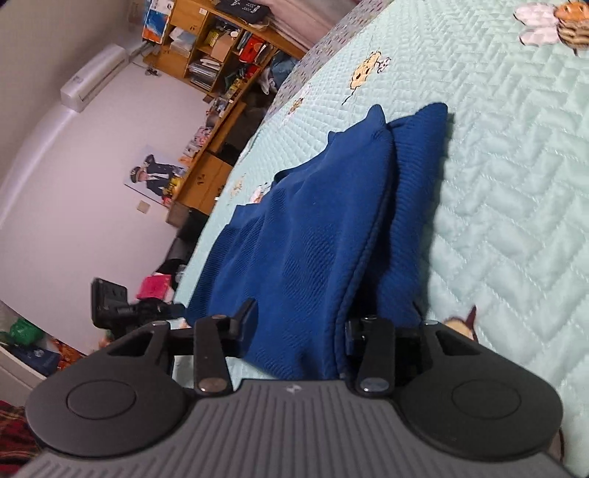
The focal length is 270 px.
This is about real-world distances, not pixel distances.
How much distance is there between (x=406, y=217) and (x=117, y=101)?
2.827 metres

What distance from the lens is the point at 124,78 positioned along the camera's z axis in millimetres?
2001

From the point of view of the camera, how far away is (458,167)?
137 mm

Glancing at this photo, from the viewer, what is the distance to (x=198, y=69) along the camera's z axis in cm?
214.6

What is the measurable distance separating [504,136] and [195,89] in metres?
2.947

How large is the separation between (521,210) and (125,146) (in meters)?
2.535

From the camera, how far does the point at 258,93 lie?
227.4 cm

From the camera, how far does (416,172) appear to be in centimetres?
14.8

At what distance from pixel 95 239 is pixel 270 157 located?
6.039ft

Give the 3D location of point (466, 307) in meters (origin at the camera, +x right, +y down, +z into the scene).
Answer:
(0.075, 0.029, 0.101)

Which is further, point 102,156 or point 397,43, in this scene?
point 102,156

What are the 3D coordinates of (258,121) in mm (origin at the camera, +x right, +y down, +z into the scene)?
(-334, -1096, 2331)

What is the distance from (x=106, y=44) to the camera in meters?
1.753

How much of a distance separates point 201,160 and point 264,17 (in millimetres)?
1381

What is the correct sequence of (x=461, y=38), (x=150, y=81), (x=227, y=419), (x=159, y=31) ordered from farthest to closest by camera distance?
(x=150, y=81)
(x=159, y=31)
(x=461, y=38)
(x=227, y=419)

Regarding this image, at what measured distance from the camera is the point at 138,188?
6.238ft

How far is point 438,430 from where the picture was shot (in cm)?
3.8

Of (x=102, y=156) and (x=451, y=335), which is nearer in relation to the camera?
(x=451, y=335)

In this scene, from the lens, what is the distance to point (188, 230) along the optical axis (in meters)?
1.740

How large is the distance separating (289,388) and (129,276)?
218.1 cm

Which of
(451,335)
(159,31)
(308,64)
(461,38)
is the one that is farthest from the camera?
(159,31)

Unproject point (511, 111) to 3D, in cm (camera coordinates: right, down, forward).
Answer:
(12.9, -7.7, 11.1)

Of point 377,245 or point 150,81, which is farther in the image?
point 150,81
